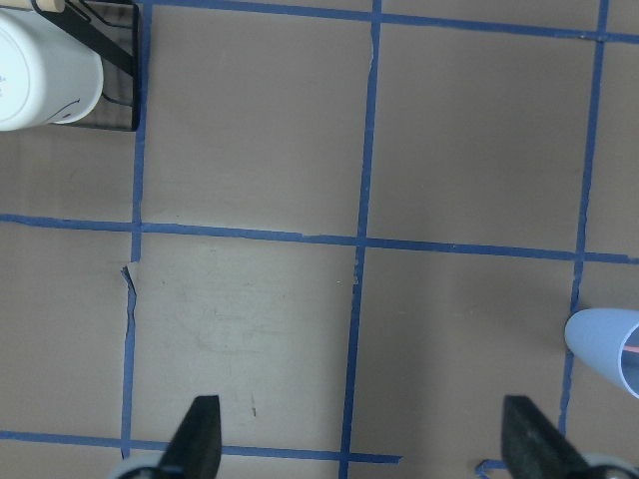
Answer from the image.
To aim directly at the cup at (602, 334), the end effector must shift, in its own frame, down.
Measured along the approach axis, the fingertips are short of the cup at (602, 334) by 26.8 cm.
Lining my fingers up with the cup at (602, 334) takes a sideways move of 24.7 cm right.
